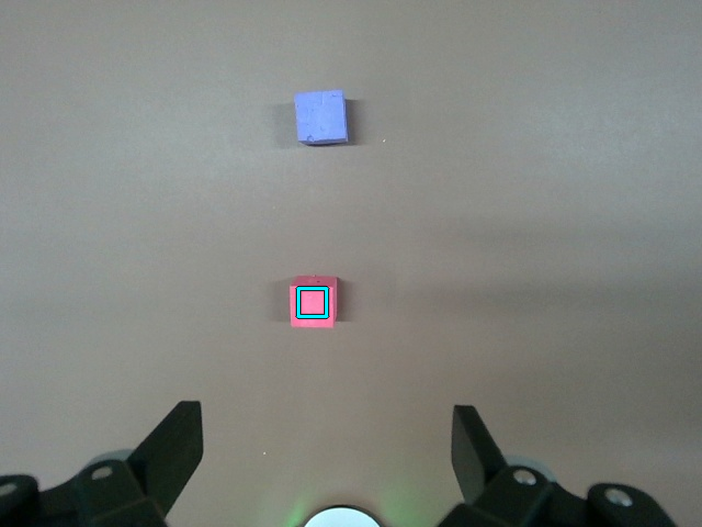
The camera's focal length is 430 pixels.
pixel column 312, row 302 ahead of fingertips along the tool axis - 42.0 centimeters
